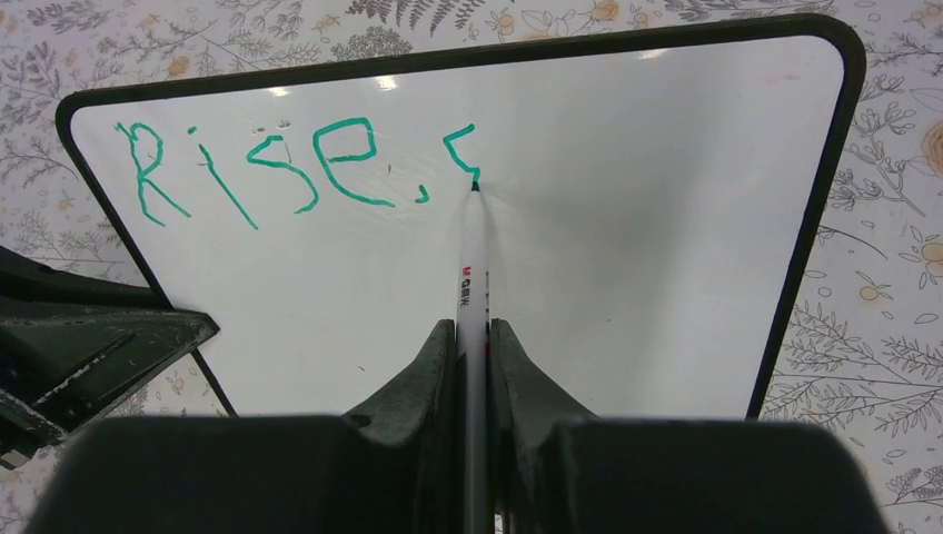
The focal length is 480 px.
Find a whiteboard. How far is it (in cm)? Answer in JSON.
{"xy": [643, 145], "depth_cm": 17.0}
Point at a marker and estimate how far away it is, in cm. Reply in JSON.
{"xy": [473, 275], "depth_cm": 15.4}
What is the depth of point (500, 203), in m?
0.188
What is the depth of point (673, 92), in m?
0.159
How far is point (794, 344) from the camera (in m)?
0.275
